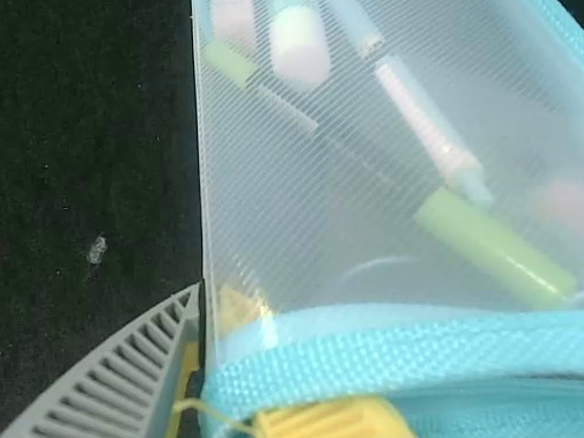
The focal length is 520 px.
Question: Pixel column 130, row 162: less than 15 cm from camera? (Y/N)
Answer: N

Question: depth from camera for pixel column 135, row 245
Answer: about 24.0 cm

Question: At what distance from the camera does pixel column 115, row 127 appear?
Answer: about 24.0 cm

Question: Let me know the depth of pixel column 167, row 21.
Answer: about 24.2 cm

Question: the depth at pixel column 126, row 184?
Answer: about 24.0 cm

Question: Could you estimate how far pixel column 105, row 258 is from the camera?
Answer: about 23.9 cm

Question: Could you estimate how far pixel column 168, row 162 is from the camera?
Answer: about 24.1 cm

